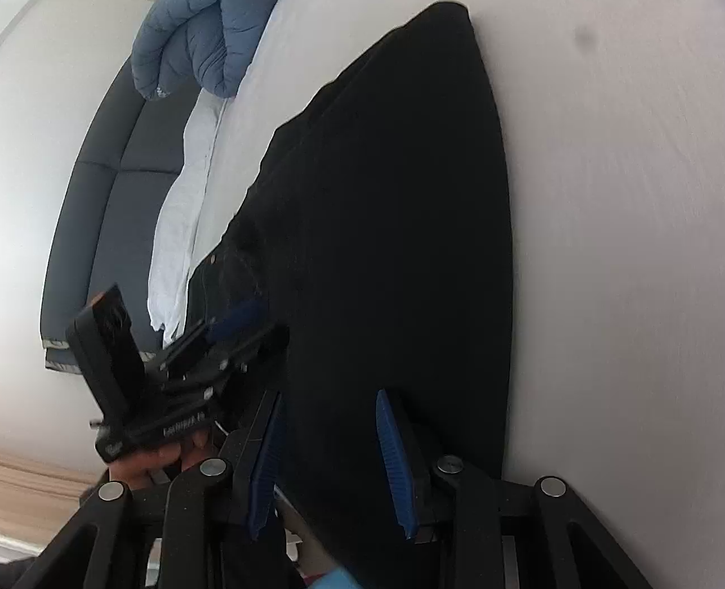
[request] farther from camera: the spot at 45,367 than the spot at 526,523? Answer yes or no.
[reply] Yes
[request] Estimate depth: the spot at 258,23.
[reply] 70.5cm
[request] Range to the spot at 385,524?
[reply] 12.5cm
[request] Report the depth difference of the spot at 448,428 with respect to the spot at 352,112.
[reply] -5.8cm
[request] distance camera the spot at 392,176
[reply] 14.3cm
